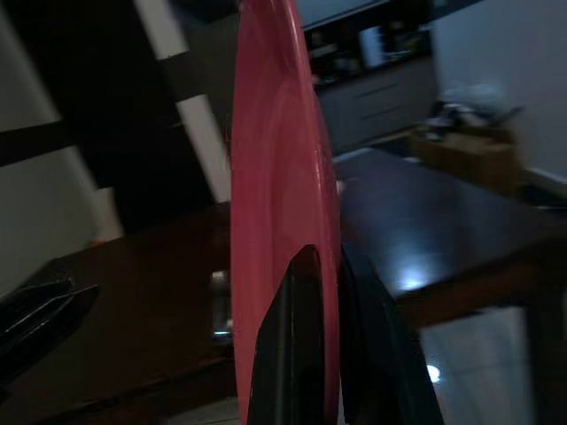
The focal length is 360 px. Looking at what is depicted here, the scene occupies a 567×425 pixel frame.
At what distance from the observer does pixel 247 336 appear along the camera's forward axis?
0.646 feet

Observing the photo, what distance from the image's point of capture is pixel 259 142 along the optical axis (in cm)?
18.8

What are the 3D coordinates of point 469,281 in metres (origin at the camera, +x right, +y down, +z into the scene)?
(0.211, 0.083, 0.406)

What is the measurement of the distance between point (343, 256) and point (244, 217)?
12.3cm

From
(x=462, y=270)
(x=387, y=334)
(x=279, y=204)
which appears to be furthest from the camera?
(x=462, y=270)

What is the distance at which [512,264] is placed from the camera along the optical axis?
407 millimetres

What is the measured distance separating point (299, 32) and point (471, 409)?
3.756 feet

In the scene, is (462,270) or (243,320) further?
(462,270)

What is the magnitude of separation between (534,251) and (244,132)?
38.0 cm

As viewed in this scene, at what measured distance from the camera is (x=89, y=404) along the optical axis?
0.423 m

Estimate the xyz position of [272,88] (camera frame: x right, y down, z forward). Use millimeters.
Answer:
(-5, -56, 166)

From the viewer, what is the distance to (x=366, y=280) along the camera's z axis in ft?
0.264

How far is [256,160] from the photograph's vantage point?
19.2cm

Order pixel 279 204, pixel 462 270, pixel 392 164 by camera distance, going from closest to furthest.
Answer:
1. pixel 279 204
2. pixel 462 270
3. pixel 392 164

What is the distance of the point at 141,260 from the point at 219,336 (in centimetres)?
50.5

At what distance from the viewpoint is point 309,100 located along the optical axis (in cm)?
7.4

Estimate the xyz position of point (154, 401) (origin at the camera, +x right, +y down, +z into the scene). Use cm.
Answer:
(-14.7, 22.1, 40.6)

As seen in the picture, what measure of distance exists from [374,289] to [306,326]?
1.8cm

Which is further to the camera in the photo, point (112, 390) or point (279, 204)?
point (112, 390)

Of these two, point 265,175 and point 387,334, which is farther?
point 265,175

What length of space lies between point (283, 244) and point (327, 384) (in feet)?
0.358

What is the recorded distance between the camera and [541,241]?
15.83 inches

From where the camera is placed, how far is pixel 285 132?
0.523 feet
